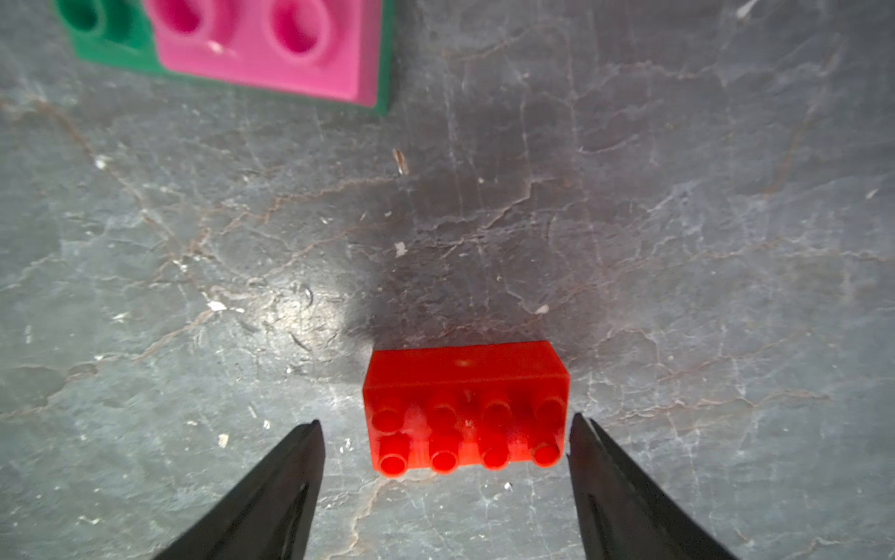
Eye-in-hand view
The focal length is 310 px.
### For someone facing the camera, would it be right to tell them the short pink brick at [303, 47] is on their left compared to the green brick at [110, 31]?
yes

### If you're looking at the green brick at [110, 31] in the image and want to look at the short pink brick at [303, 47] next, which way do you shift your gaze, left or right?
right

